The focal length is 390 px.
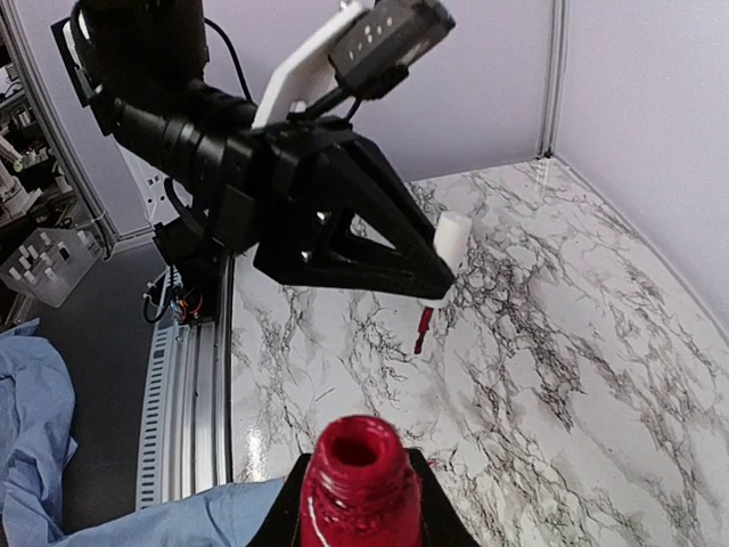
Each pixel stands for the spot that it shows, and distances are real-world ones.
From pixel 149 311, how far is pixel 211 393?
21.7 cm

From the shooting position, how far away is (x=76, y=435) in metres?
0.434

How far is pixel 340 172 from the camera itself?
0.156 metres

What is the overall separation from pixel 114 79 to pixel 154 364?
1.576 feet

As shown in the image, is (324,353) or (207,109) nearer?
(207,109)

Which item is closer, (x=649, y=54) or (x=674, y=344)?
(x=674, y=344)

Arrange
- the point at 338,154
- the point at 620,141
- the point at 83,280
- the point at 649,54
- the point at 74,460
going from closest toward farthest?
the point at 338,154 → the point at 74,460 → the point at 649,54 → the point at 620,141 → the point at 83,280

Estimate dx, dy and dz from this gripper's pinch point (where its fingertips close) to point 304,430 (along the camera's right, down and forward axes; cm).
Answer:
(-5.9, 13.3, 33.3)

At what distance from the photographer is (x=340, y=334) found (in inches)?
20.58

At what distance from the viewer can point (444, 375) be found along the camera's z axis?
17.98 inches

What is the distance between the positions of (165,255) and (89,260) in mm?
346

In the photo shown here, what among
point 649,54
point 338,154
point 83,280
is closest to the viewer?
point 338,154

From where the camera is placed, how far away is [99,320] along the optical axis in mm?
598

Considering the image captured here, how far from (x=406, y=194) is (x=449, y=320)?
0.361m

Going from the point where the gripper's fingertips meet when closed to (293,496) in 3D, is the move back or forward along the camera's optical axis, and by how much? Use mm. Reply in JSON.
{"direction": "back", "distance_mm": 24}

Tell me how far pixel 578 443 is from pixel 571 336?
0.152 meters

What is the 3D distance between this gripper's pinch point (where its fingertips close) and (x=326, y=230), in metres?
0.104

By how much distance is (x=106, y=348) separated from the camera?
1.808ft

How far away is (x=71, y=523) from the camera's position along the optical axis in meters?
0.339

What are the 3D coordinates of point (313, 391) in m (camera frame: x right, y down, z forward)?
(-0.050, 0.148, 0.464)

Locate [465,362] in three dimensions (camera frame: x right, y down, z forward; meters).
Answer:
(0.137, 0.115, 0.466)

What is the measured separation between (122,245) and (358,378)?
611 millimetres

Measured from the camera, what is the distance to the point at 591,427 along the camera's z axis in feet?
1.219

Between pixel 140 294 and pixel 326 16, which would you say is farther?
pixel 140 294

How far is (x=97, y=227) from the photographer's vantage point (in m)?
0.725

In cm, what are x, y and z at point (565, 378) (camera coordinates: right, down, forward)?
(25.9, 13.4, 42.4)

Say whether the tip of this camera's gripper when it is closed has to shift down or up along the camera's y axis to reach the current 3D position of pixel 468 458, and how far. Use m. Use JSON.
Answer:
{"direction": "down", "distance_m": 0.150}
